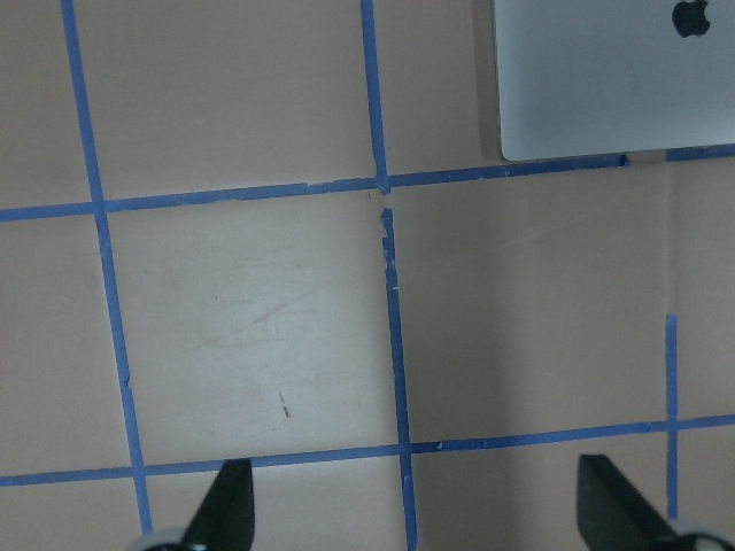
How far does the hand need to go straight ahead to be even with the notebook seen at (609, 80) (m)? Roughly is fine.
0.29 m
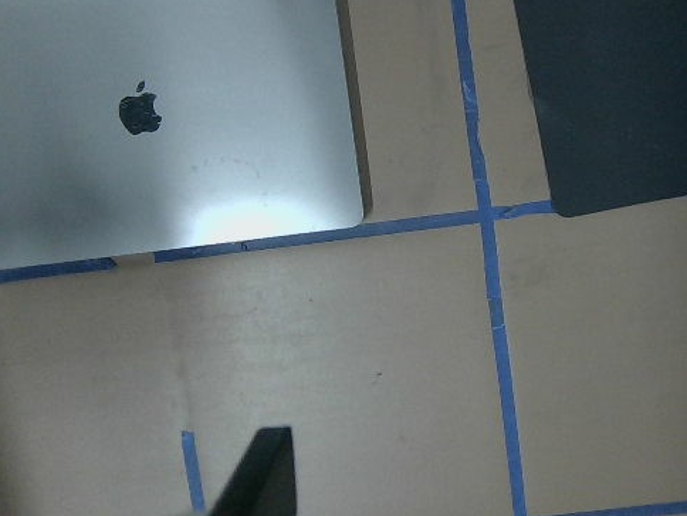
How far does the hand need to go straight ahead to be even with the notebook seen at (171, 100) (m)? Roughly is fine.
0.33 m
